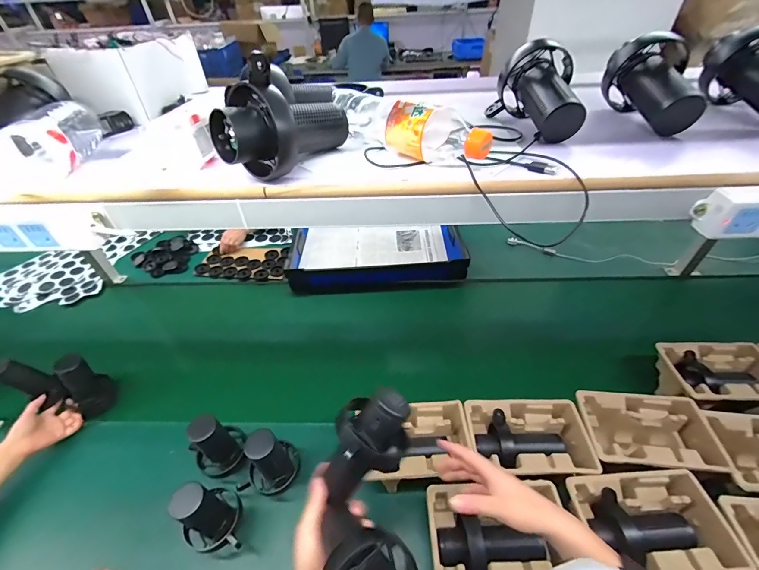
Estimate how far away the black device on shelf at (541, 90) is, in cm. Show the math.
Edges: (554, 40), (521, 119)
Physical span ≈ 12.2 cm
Span in pixels = sqrt((554 - 521)^2 + (119 - 40)^2) = 86 px
Focal length ≈ 340 px
Distance = focal length * physical span / span in pixels = 340 * 12.2 / 86 = 48.2 cm
